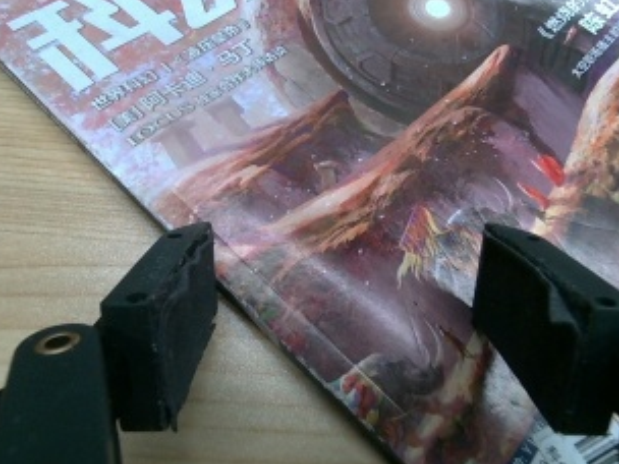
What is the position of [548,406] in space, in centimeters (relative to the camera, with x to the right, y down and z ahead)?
(3.8, 2.8, 7.1)

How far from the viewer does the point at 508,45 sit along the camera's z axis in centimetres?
15.4

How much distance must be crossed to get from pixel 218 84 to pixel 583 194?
0.374 feet

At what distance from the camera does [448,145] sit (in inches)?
5.26

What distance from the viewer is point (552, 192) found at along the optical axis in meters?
0.129

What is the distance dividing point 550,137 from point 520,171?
0.019 metres

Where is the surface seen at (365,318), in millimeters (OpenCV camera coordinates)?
(13, 20, 105)

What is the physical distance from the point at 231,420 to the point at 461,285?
0.064 meters

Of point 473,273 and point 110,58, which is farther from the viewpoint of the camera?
point 110,58

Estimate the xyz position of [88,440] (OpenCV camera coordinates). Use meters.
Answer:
(-0.024, 0.022, 0.047)

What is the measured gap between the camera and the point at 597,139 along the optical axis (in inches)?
5.53

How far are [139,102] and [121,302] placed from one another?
83 millimetres

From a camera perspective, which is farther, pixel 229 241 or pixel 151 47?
pixel 151 47

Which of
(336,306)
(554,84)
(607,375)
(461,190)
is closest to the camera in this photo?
(607,375)

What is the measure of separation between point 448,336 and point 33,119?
132mm

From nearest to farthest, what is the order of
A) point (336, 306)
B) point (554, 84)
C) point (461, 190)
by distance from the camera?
1. point (336, 306)
2. point (461, 190)
3. point (554, 84)

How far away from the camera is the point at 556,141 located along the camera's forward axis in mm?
139

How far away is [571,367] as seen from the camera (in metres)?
0.065

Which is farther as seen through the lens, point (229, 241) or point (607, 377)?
point (229, 241)

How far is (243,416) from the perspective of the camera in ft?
0.313

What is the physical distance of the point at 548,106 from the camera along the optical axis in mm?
145

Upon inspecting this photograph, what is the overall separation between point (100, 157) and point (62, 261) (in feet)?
0.099

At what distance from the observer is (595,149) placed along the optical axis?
13.8 cm
